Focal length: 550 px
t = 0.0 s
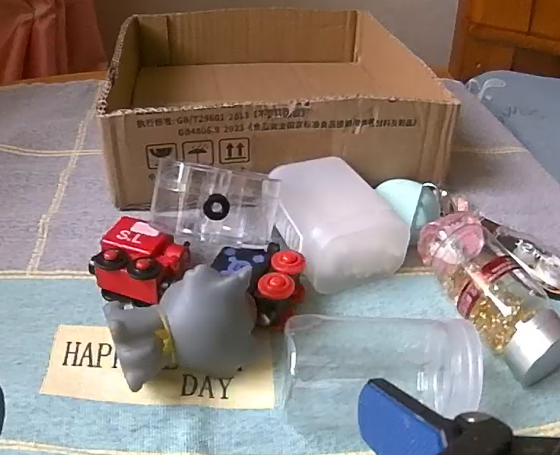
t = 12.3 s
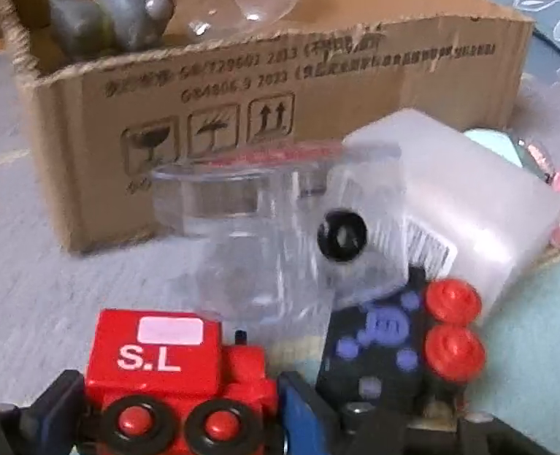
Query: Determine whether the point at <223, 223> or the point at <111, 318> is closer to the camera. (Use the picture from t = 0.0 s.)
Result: Going with the point at <111, 318>.
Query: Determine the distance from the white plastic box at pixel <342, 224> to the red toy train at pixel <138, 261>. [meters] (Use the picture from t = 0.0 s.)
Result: Roughly 0.117 m.
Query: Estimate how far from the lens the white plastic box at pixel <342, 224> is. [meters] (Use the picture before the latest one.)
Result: About 0.311 m from the camera.
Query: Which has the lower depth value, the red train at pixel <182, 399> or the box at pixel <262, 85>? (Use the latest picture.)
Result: The red train, it seems.
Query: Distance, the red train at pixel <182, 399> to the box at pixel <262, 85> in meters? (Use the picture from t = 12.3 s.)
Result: 0.116 m
